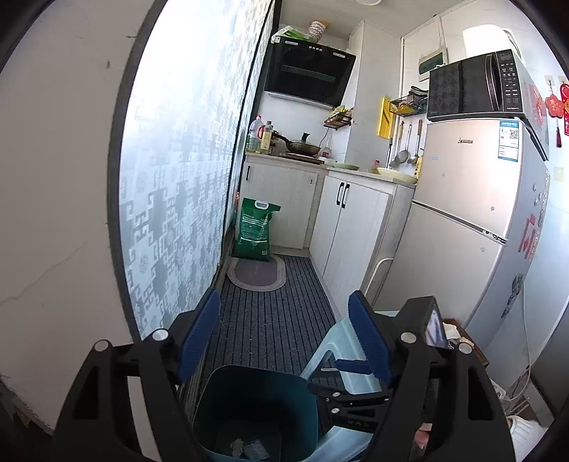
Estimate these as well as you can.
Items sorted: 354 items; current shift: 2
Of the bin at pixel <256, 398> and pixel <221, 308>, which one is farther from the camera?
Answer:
Pixel <221, 308>.
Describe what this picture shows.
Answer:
It shows a narrow kitchen with a patterned frosted door on the left, white cabinets and a counter at the back, a fridge with a microwave on top on the right, and dark gripper parts in the foreground.
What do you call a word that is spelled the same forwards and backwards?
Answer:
It is called a palindrome.
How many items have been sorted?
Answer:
354 items have been sorted.
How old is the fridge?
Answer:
The photo can't show how old the fridge is.
